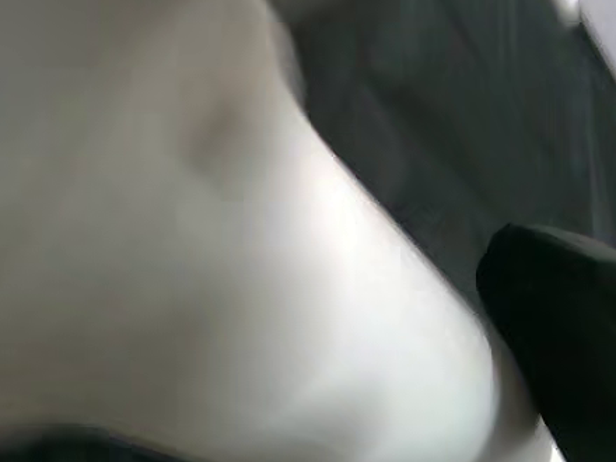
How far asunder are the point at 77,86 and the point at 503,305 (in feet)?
0.204

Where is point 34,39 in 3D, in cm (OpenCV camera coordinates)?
(-3.0, -2.1, 6.0)

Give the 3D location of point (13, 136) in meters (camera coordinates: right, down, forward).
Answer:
(-0.031, -0.010, 0.059)

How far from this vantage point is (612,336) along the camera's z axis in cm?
6.7

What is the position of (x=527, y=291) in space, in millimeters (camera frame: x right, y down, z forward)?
(29, 8, 78)

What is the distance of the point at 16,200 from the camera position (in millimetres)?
59

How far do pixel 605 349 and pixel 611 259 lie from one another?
1.2 centimetres

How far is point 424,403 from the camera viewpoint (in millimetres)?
74

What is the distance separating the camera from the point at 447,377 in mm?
76

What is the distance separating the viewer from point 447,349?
7.8cm

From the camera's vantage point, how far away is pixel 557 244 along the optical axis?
7.8 cm

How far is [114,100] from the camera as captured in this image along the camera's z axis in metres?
0.064

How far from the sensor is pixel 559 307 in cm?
7.4

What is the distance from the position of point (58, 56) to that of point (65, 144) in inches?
0.40

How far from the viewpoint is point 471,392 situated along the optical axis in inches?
3.08
